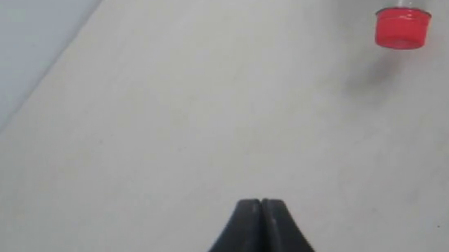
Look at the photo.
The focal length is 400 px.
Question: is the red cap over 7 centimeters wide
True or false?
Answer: false

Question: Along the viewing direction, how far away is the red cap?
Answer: Around 24.8 centimeters.

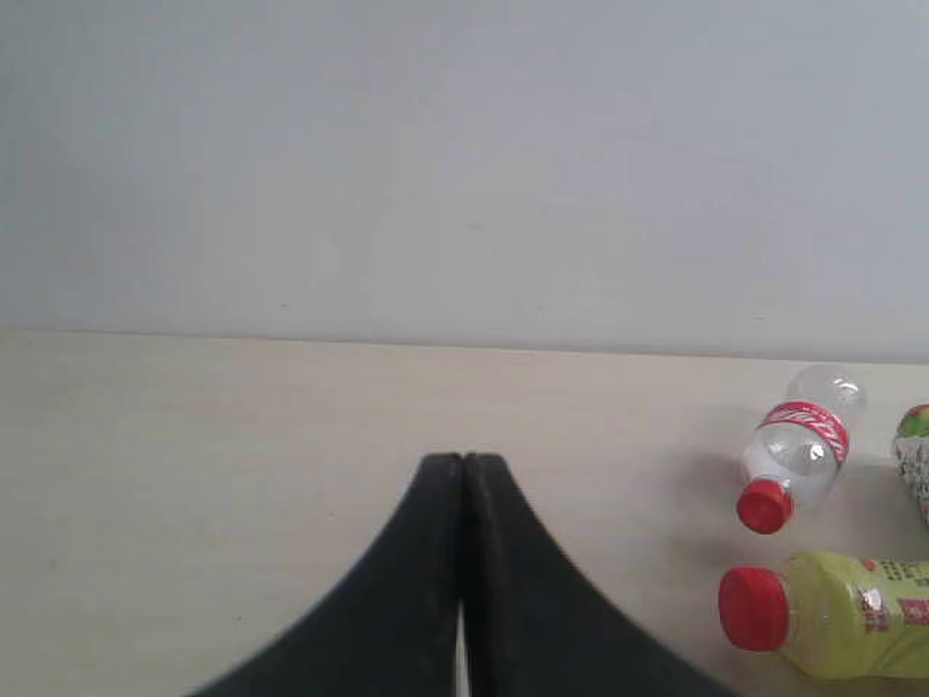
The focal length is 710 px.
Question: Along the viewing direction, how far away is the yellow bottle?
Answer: Around 35.2 centimeters.

